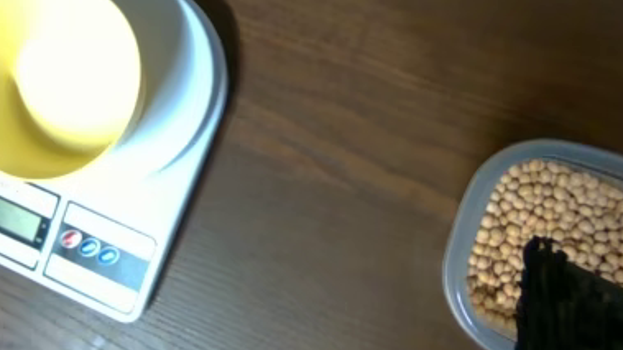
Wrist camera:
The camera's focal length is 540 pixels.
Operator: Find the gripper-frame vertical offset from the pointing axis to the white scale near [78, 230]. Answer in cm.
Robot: down 14.3 cm
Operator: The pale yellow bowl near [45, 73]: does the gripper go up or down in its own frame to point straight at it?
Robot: down
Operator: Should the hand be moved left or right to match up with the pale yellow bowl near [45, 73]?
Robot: left
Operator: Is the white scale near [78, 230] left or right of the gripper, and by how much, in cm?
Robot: left 10.6 cm
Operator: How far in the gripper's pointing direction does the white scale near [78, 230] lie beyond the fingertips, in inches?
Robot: around 8.7 in
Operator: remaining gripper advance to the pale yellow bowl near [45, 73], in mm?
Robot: around 258 mm
